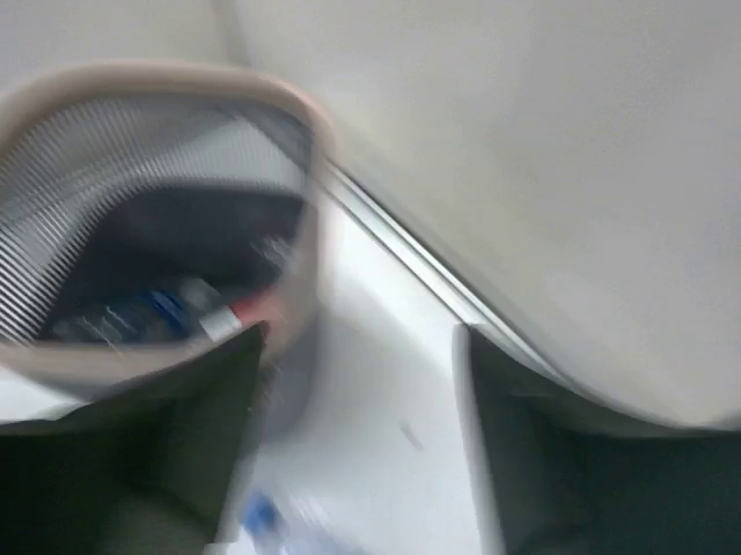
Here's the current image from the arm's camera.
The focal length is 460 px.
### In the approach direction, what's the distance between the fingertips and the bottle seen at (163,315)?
Approximately 19.4 cm.

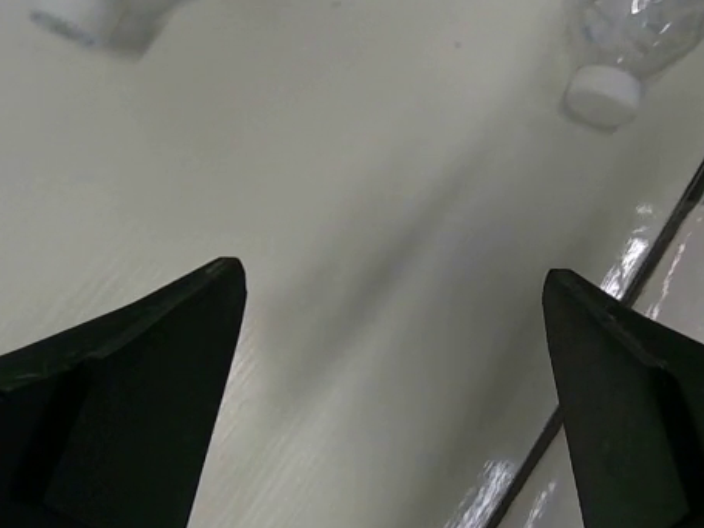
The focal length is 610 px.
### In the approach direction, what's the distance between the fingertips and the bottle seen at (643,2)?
Approximately 20.8 cm.

